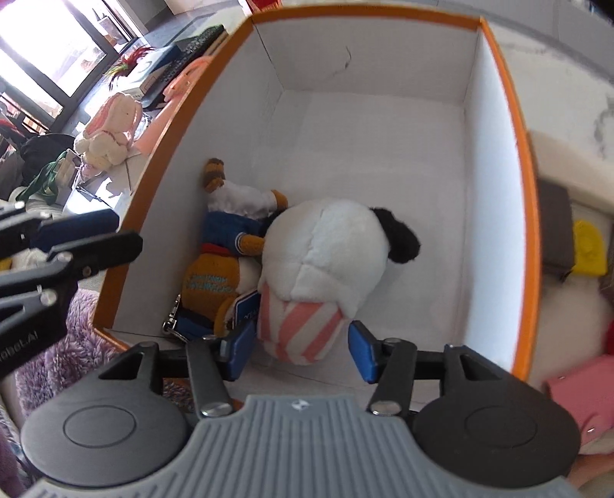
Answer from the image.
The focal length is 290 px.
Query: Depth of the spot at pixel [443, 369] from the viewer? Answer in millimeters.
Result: Roughly 79 millimeters.
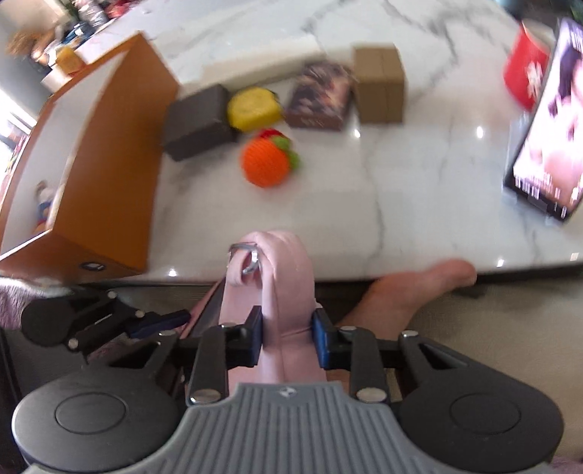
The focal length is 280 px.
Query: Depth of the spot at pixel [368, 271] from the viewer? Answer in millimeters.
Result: Roughly 206 millimeters.
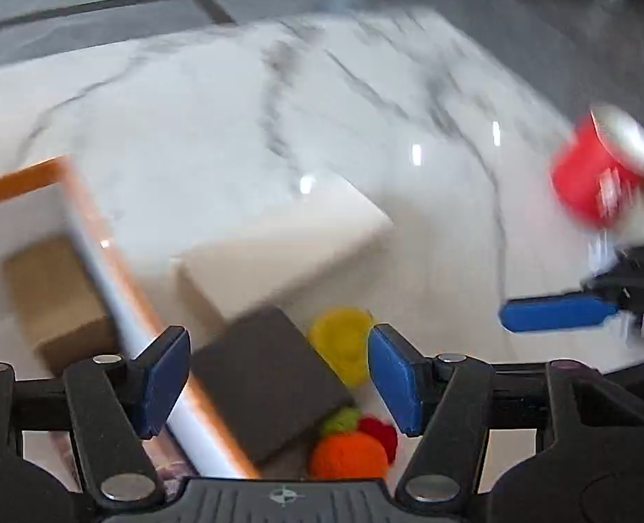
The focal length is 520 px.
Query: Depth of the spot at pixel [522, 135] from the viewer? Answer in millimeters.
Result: Roughly 551 millimeters.
